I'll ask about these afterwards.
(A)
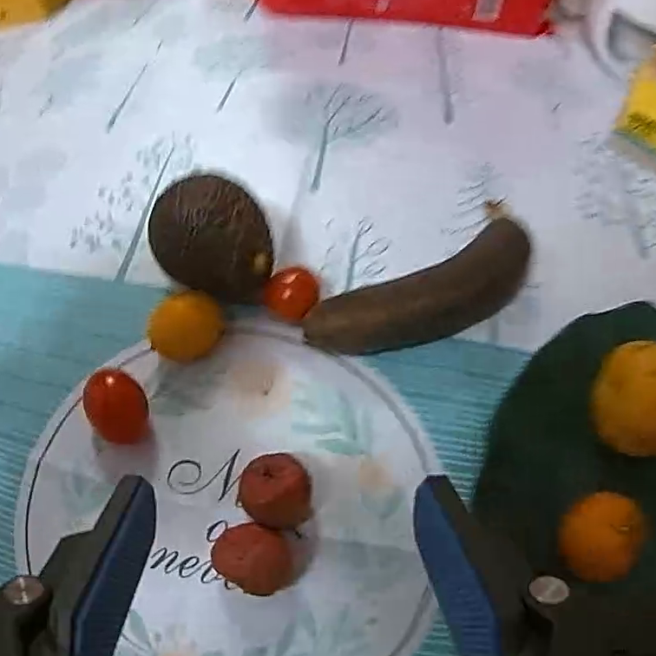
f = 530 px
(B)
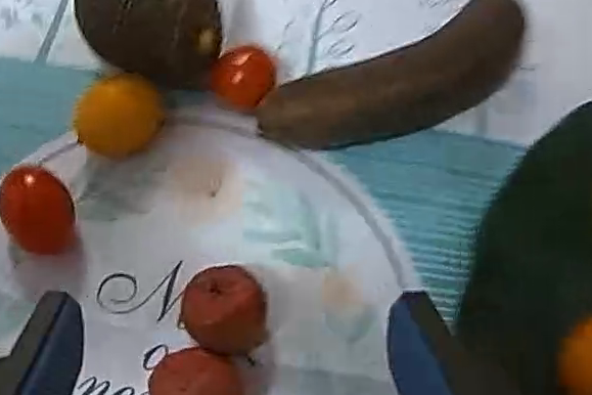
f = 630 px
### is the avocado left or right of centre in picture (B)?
left

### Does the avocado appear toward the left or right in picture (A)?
left

